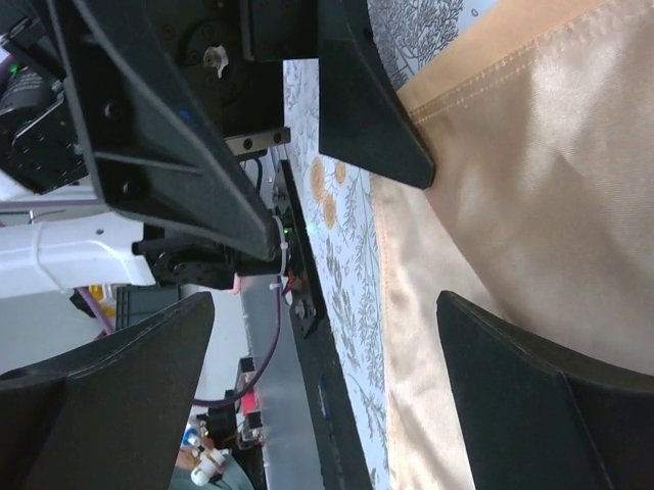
approach-axis distance from the fingertips to the cloth @ x=532, y=114 (centimetres): 3.6
gripper lateral delta to the cloth @ x=532, y=114 (centimetres): 6.8 to the right
